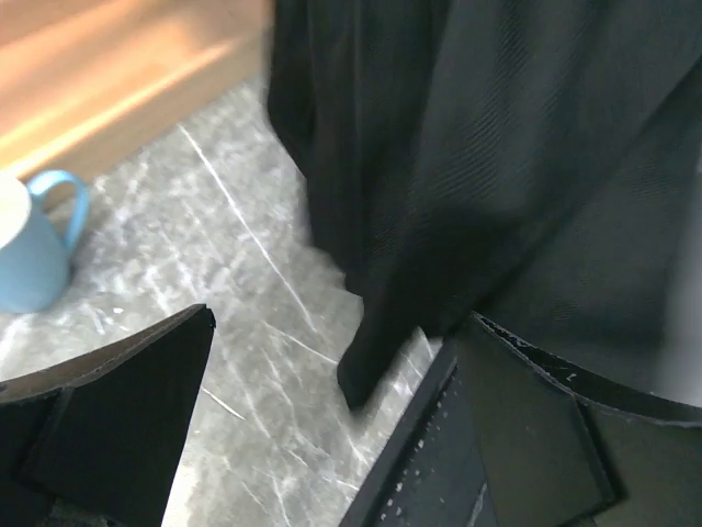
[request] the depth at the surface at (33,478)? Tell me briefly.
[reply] The surface at (33,478) sits 2.6 in from the camera.
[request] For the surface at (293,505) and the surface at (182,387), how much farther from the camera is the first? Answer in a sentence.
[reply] The extra depth of the surface at (293,505) over the surface at (182,387) is 7.9 in.
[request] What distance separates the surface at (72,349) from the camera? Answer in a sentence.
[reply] The range from the camera to the surface at (72,349) is 13.9 in.
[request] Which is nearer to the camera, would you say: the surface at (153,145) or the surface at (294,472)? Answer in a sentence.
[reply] Comparing how far the surface at (153,145) and the surface at (294,472) are from the camera, the nearer is the surface at (294,472).
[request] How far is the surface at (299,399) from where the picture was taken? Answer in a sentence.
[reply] The distance between the lens and the surface at (299,399) is 14.3 in.
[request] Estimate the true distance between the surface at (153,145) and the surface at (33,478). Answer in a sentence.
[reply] The vector from the surface at (153,145) to the surface at (33,478) has a length of 18.3 in.
